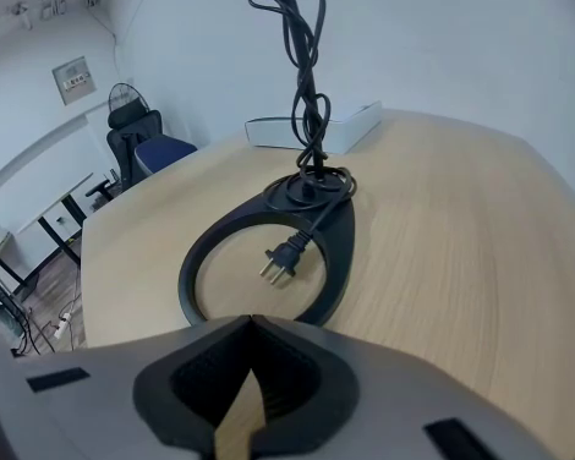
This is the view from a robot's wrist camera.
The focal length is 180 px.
- Check which of the plug seen at x=279, y=261 and the spot at x=251, y=102 is farther from the camera.
- The spot at x=251, y=102.
- Of the two, the spot at x=213, y=144 and the spot at x=126, y=135, which is closest to the camera?
- The spot at x=213, y=144.
- What is the true 3D distance from the spot at x=126, y=135 to the plug seen at x=279, y=261, in m?
- 1.562 metres.
- Nearer to camera: the spot at x=93, y=159, or the spot at x=352, y=318?
- The spot at x=352, y=318.
- Is the spot at x=237, y=124 or is the spot at x=124, y=324 the farther one from the camera?
- The spot at x=237, y=124.
- Distance of the spot at x=124, y=324 relative to the spot at x=352, y=318, in m?
- 0.203 metres.
